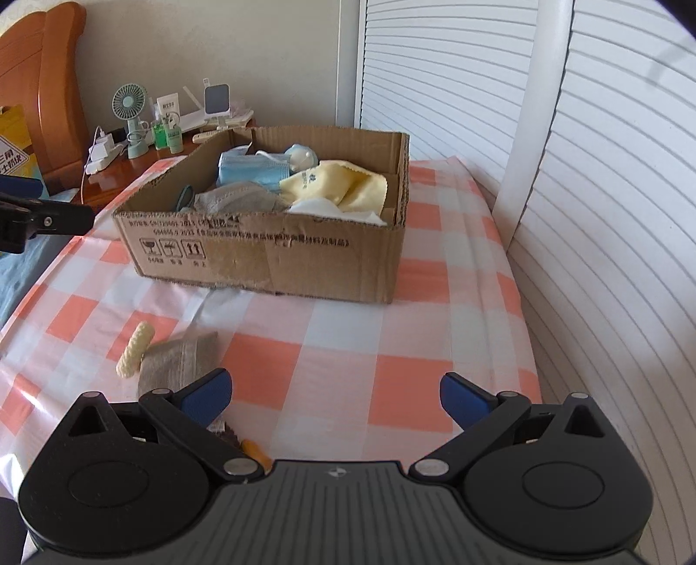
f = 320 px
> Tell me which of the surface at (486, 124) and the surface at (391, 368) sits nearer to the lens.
the surface at (391, 368)
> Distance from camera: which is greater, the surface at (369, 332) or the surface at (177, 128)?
the surface at (177, 128)
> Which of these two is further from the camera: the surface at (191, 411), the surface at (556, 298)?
the surface at (556, 298)
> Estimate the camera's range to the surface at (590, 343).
0.265 m
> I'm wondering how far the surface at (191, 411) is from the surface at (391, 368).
0.155 m
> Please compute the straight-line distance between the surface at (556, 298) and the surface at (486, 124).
0.284 m
